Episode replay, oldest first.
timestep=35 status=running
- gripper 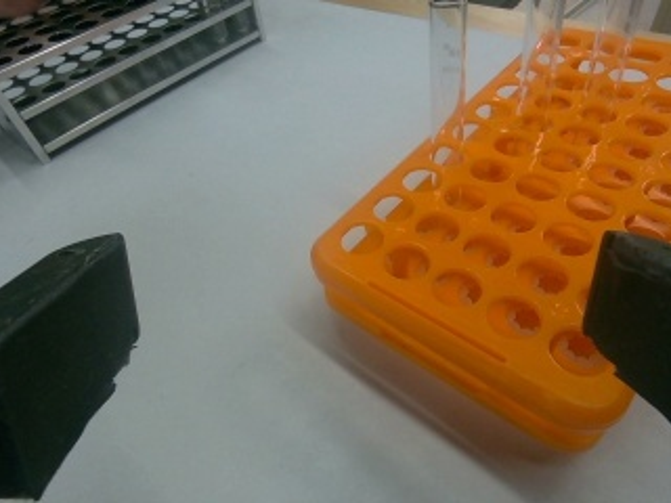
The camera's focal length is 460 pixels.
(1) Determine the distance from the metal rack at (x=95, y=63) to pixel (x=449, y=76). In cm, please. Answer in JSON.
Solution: {"answer_cm": 30.3}
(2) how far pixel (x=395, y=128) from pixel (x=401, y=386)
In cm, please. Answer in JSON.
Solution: {"answer_cm": 19.7}
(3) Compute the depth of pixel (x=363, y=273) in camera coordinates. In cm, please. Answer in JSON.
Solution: {"answer_cm": 18.0}
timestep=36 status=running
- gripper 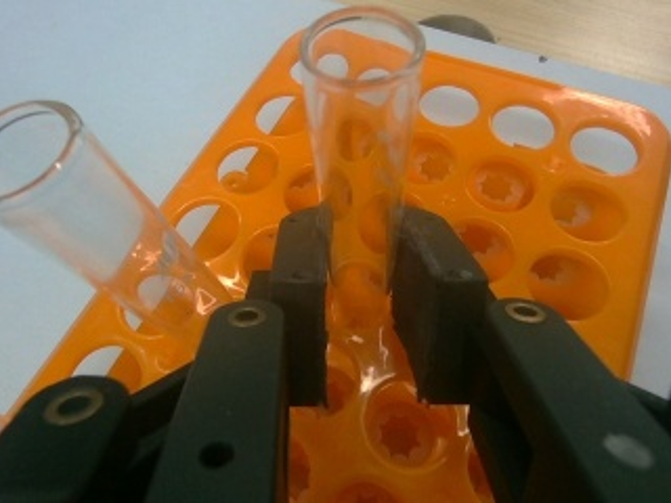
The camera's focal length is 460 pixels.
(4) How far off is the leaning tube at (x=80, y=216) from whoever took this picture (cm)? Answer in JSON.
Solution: {"answer_cm": 5.4}
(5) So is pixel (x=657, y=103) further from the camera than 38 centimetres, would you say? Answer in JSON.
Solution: {"answer": false}
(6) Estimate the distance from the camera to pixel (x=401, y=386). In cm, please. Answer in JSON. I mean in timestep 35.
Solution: {"answer_cm": 19.7}
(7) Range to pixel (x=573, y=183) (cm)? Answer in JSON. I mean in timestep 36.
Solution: {"answer_cm": 12.4}
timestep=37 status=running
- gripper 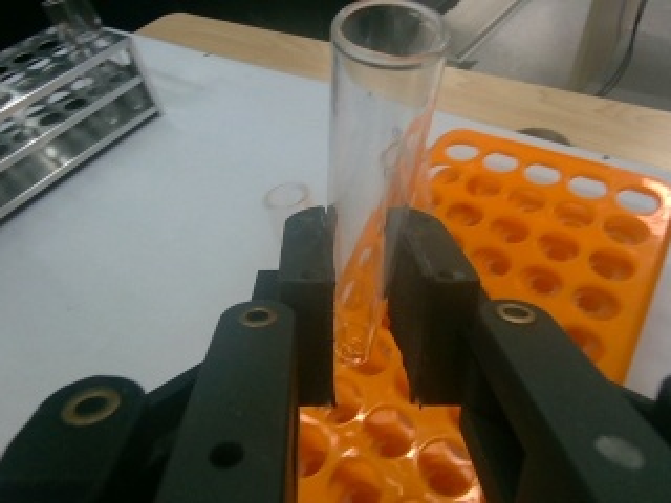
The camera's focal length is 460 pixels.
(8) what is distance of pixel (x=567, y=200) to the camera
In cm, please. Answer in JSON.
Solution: {"answer_cm": 22.6}
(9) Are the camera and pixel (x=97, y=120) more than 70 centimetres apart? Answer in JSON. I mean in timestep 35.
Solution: {"answer": false}
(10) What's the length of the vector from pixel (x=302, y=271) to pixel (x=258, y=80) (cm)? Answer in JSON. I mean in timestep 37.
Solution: {"answer_cm": 40.4}
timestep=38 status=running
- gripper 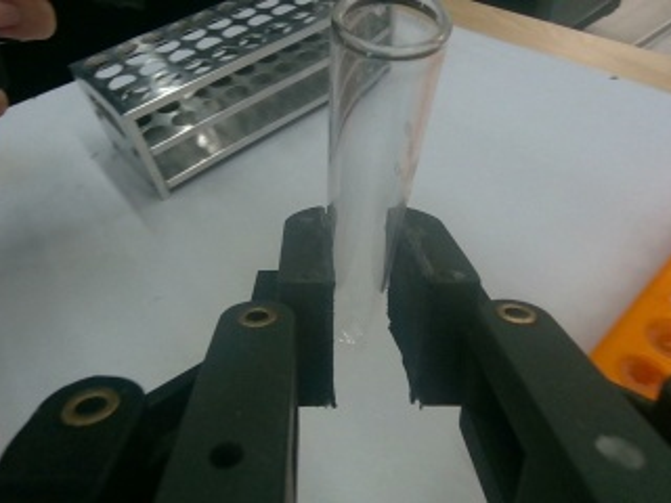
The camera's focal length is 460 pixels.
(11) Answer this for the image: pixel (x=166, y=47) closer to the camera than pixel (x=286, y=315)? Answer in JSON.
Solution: {"answer": false}
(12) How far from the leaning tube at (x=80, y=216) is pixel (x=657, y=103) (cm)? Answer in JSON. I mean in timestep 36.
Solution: {"answer_cm": 23.1}
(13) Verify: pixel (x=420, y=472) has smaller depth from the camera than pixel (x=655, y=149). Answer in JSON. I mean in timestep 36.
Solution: {"answer": true}
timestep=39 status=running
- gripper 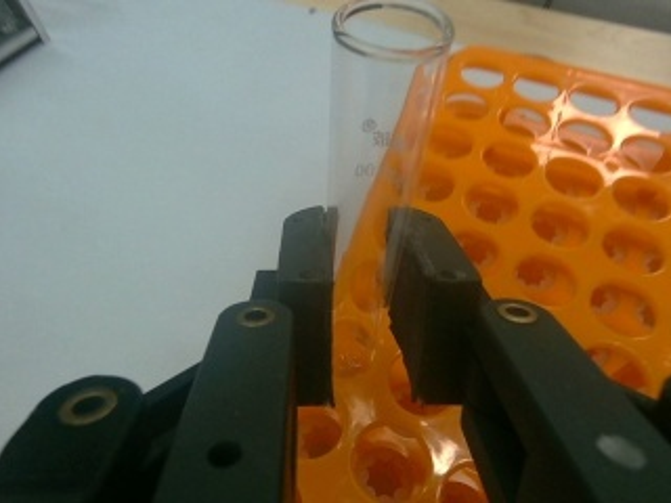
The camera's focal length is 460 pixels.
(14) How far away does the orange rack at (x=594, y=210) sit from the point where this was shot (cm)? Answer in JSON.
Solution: {"answer_cm": 15.2}
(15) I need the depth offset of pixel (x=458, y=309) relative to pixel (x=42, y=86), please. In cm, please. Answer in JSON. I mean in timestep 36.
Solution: {"answer_cm": -14.9}
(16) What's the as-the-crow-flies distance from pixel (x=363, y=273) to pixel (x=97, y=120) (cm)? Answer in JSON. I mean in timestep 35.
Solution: {"answer_cm": 30.7}
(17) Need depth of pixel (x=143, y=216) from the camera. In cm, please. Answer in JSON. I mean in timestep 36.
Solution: {"answer_cm": 6.6}
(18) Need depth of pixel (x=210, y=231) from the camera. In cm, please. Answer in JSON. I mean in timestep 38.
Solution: {"answer_cm": 30.9}
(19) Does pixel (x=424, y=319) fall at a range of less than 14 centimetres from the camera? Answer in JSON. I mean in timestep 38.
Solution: {"answer": true}
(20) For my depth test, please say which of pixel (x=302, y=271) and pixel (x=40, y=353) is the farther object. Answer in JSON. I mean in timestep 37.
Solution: {"answer": "pixel (x=40, y=353)"}
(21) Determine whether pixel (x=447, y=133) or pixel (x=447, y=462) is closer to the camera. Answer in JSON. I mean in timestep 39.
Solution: {"answer": "pixel (x=447, y=462)"}
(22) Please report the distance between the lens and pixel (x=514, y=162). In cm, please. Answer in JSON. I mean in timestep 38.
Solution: {"answer_cm": 32.4}
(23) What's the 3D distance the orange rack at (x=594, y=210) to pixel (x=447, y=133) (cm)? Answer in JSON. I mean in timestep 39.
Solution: {"answer_cm": 5.8}
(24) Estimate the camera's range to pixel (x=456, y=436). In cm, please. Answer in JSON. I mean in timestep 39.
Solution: {"answer_cm": 11.4}
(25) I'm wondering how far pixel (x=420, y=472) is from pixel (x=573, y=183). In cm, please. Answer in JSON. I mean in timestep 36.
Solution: {"answer_cm": 8.5}
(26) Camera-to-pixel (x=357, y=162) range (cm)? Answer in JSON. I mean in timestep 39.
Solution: {"answer_cm": 7.2}
